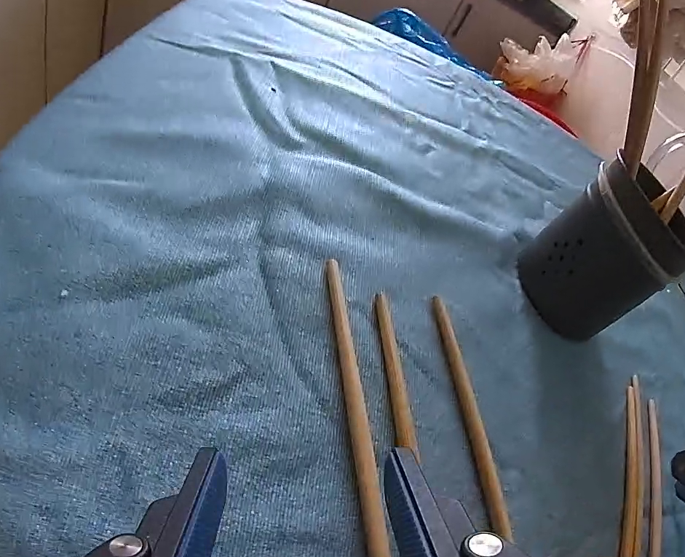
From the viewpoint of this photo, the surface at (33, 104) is 1.013m away.
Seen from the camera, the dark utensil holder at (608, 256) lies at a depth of 0.213m.
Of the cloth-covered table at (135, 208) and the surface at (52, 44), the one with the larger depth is the surface at (52, 44).
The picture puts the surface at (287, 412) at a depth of 0.156m.
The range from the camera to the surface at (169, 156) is 0.211m.
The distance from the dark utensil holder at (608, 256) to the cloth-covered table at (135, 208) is 0.238m.
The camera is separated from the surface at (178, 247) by 0.180m.
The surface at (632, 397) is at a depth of 0.252m.
